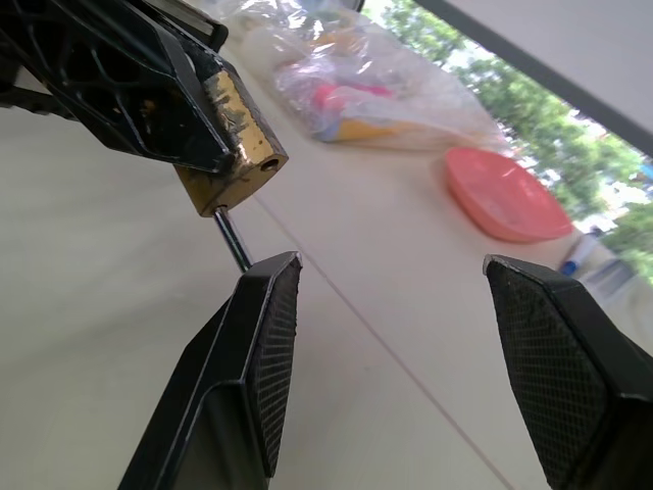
Say which is more distant from the camera: the thin silvery shackle at pixel (x=234, y=236) or point (x=179, y=92). -> The farther one is the thin silvery shackle at pixel (x=234, y=236).
Say which is more distant from the camera: point (x=537, y=376) or point (x=256, y=36). -> The farther one is point (x=256, y=36).
Say which is more distant from the camera: point (x=564, y=350) or the padlock at pixel (x=240, y=142). -> The farther one is the padlock at pixel (x=240, y=142).
Say which is more distant from the camera: point (x=429, y=425) or point (x=188, y=176). -> The farther one is point (x=429, y=425).
Is point (x=581, y=401) less than 10cm out from the lens? -> yes
distance from point (x=188, y=176) to the thin silvery shackle at pixel (x=234, y=236)? -> About 1.9cm, straight-line.
Please give distance of point (x=564, y=350) from the padlock at pixel (x=240, y=142). -> About 7.2cm apart.
